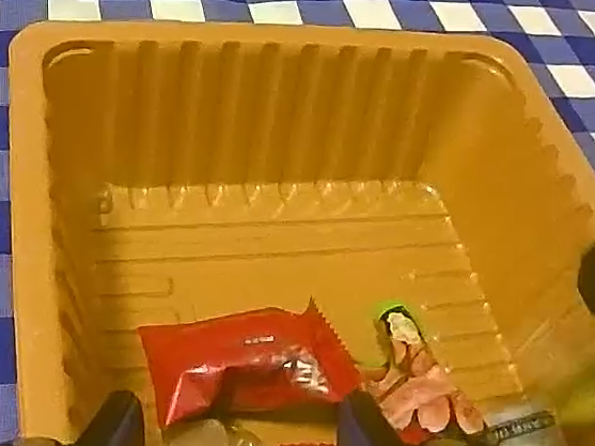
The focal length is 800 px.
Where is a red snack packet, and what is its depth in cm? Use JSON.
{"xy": [267, 357], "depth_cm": 25.1}
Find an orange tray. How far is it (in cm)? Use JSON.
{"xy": [190, 169], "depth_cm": 33.1}
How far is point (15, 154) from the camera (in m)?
0.245
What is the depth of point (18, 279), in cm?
21.5
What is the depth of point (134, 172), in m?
0.325
